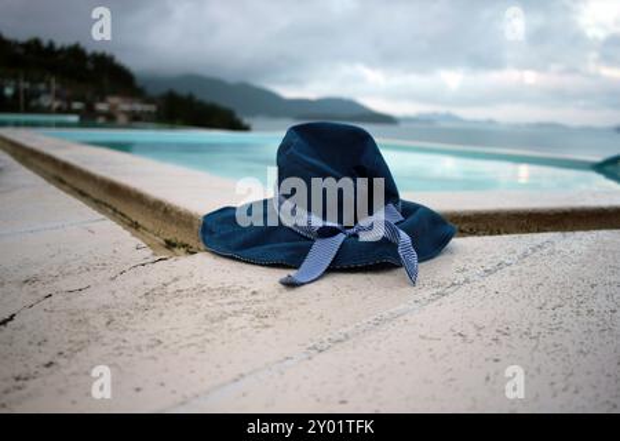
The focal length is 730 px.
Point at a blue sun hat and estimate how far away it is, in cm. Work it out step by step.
Pixel: (335, 217)
Edges: (203, 219), (451, 225)
Size in the image = sqrt((451 - 203)**2 + (225 - 219)**2) = 248 px
Physical size ~ 34.1 cm
Distance from the camera = focal length * physical size / size in the image = 730 * 34.1 / 248 = 100.4 cm
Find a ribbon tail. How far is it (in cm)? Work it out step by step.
Pixel: (316, 261)
Edges: (287, 285), (343, 233)
Size in the image = sqrt((343 - 287)**2 + (285 - 233)**2) = 76 px
Physical size ~ 9.7 cm
Distance from the camera = focal length * physical size / size in the image = 730 * 9.7 / 76 = 93.2 cm
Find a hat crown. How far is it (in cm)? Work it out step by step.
Pixel: (335, 161)
Edges: (283, 141), (396, 185)
Size in the image = sqrt((396 - 283)**2 + (185 - 141)**2) = 121 px
Physical size ~ 17.0 cm
Distance from the camera = focal length * physical size / size in the image = 730 * 17.0 / 121 = 102.6 cm
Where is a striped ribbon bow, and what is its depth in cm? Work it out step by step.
Pixel: (338, 234)
Edges: (284, 223), (409, 239)
Size in the image = sqrt((409 - 284)**2 + (239 - 223)**2) = 126 px
Physical size ~ 16.5 cm
Distance from the camera = focal length * physical size / size in the image = 730 * 16.5 / 126 = 95.6 cm
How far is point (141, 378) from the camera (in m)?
0.694
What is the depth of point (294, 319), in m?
0.799
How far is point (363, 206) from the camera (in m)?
1.015
